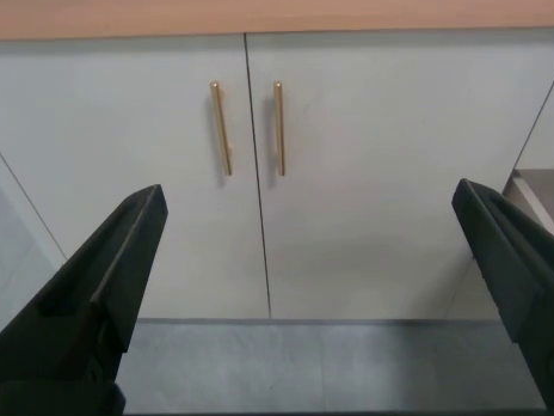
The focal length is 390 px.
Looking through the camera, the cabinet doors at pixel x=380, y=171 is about 24.2 inches away.
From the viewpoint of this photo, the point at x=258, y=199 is 25.9 inches away.
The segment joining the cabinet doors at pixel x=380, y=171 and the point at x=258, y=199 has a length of 8.1 inches.
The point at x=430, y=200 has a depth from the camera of 25.9 inches.
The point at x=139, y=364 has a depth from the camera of 37.1 inches.
